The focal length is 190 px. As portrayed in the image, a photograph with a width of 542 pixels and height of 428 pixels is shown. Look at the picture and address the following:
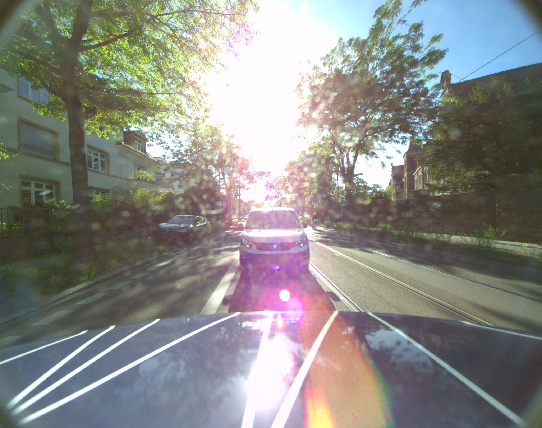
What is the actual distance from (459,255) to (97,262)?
11858 mm

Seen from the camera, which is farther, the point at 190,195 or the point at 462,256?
the point at 190,195

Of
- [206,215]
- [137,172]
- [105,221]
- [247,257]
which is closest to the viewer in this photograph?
[247,257]

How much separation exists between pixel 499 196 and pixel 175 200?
85.2 ft

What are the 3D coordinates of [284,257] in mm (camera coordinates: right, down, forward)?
(274, 923, 4267)

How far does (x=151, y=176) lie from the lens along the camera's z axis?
2059cm

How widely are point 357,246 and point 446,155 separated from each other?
9778mm

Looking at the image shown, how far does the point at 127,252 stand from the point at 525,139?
19.8m

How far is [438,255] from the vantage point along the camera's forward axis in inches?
284

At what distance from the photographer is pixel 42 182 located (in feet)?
37.9

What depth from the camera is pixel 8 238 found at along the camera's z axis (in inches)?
258

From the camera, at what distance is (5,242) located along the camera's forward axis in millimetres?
6045

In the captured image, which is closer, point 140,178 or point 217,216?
point 140,178

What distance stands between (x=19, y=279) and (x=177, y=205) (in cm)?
1961

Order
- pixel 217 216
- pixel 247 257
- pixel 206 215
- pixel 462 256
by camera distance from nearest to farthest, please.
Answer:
pixel 247 257, pixel 462 256, pixel 206 215, pixel 217 216

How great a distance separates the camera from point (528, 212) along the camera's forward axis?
7460 mm

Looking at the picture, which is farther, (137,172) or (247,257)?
(137,172)

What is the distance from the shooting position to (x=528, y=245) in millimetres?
7402

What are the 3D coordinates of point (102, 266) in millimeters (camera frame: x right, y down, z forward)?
(-4918, 1467, 5518)

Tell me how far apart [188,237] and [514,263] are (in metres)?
12.3

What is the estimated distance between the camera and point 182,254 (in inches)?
341

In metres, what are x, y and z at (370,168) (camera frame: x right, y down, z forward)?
(9.64, -4.62, 18.57)

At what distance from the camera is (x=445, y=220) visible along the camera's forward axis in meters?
10.8
